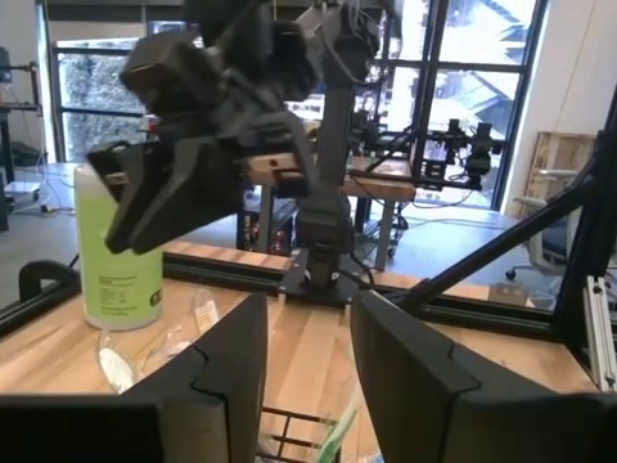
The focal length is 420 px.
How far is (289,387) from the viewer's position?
46.7 centimetres

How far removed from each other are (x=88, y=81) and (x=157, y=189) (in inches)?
211.41

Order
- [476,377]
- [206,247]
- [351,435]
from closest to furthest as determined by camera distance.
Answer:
[476,377] → [351,435] → [206,247]

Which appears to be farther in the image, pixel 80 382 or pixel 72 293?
pixel 72 293

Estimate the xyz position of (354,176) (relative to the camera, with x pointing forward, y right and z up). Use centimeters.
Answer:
(217.9, 23.0, 28.1)

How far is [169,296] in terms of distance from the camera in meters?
0.652

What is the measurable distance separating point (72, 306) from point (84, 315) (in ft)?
0.118

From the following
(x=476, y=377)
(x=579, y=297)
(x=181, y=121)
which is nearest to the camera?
(x=476, y=377)

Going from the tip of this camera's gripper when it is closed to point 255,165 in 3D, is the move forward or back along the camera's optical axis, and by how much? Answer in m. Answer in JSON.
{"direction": "forward", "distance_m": 0.160}

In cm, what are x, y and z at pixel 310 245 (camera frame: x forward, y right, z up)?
(66.3, 0.2, -2.1)

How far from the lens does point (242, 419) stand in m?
0.066

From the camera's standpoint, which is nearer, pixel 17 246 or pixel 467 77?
pixel 17 246

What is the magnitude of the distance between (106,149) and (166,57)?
0.307 ft

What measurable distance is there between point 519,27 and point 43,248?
14.681ft

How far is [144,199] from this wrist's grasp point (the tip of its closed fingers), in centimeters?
19.6

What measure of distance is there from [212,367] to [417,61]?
4.386 metres

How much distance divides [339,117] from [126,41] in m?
4.939

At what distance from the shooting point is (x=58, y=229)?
340.8 cm

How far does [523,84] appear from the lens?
400.4cm

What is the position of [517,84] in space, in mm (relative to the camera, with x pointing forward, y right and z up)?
(4008, 1925, 1364)

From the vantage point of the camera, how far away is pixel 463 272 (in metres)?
0.632

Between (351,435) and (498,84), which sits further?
(498,84)

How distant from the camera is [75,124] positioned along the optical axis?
4.812 meters

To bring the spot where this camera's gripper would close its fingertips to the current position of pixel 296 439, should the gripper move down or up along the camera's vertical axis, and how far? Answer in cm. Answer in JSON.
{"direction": "down", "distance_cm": 17.9}

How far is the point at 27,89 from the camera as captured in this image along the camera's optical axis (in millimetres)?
3864

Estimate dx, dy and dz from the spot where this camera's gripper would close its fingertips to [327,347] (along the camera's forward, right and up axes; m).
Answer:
(0.446, 0.023, -0.135)

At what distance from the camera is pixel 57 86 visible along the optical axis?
15.529ft
